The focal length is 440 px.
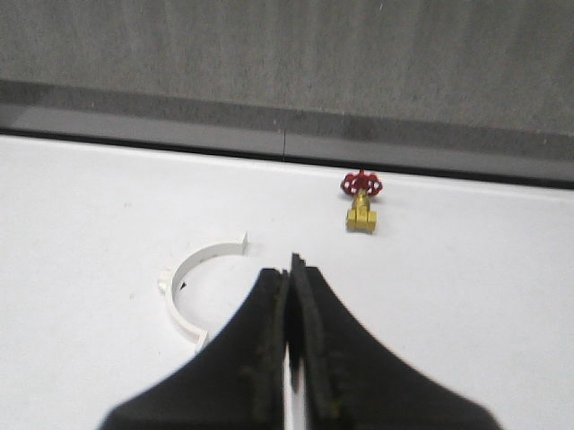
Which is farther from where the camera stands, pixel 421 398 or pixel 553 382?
pixel 553 382

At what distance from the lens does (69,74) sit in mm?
582

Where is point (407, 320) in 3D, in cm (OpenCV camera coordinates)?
(12.1, 12.7, 44.7)

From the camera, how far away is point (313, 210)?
1.841 feet

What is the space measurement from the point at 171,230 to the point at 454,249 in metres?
0.336

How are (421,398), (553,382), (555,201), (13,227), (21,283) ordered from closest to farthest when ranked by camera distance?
(421,398)
(553,382)
(21,283)
(13,227)
(555,201)

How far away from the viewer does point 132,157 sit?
625 millimetres

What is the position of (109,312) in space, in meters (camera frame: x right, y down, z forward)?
(-0.177, 0.117, 0.440)

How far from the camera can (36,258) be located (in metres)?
0.486

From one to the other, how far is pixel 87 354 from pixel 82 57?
367 millimetres

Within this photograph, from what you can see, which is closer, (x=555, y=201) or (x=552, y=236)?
(x=552, y=236)

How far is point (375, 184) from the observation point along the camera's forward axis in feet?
1.863

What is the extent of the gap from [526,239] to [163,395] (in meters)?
0.566

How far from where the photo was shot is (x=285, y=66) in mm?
542

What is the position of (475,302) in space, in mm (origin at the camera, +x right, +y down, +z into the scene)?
(198, 113, 467)

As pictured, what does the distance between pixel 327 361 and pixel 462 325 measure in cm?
42.0

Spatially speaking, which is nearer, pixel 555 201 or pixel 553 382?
pixel 553 382

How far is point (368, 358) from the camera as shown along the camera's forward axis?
0.076 meters

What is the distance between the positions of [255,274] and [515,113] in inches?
14.80

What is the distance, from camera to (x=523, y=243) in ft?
1.751

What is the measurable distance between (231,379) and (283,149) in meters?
0.562

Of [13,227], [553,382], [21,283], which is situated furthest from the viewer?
[13,227]

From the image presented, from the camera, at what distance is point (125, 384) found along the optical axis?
0.387 metres
